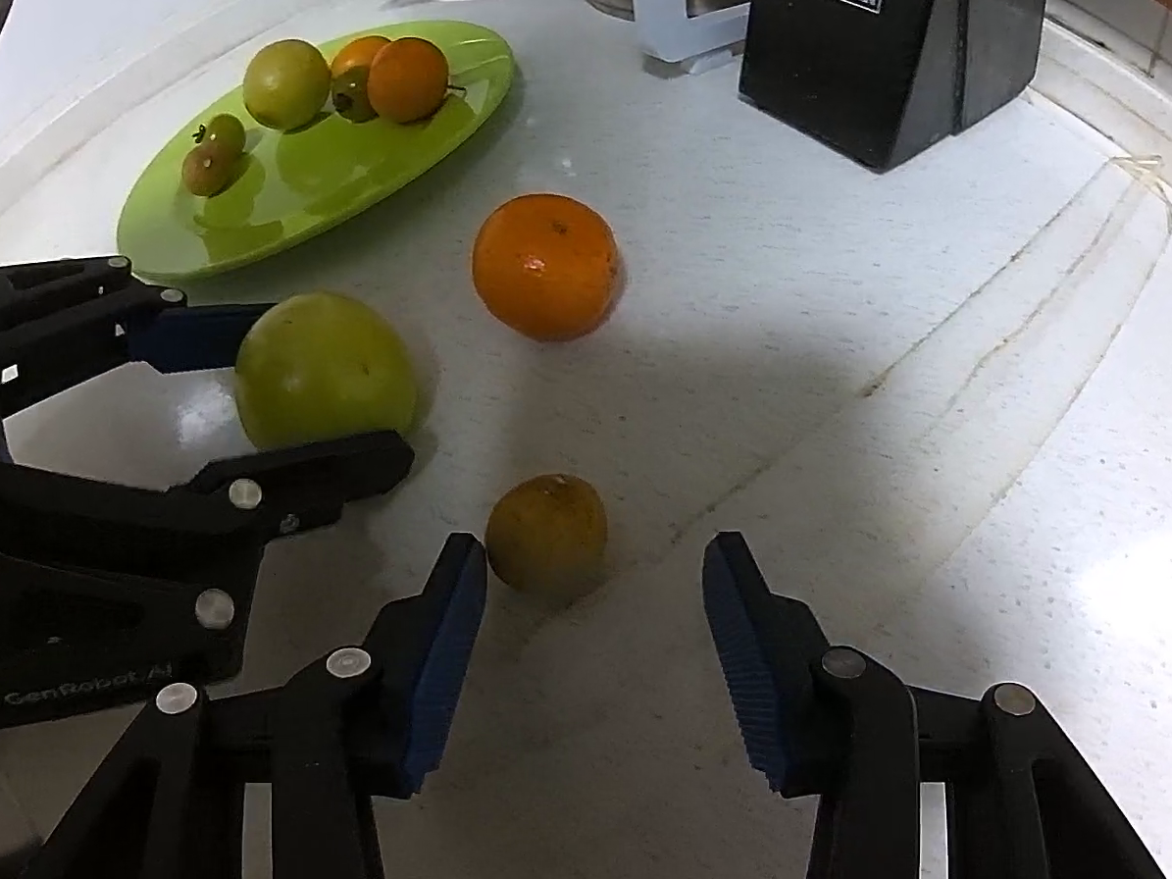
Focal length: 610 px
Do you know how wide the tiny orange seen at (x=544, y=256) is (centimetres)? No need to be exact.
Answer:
It's about 4 centimetres across.
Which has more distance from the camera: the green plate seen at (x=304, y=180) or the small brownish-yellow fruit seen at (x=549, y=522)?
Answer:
It would be the green plate.
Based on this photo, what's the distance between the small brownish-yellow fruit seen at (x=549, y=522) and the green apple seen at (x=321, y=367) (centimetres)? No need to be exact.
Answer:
Roughly 6 centimetres.
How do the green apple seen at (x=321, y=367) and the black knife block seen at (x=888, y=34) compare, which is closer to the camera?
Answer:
The green apple is in front.
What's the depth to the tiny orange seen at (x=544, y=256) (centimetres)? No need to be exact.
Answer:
15 centimetres or so.
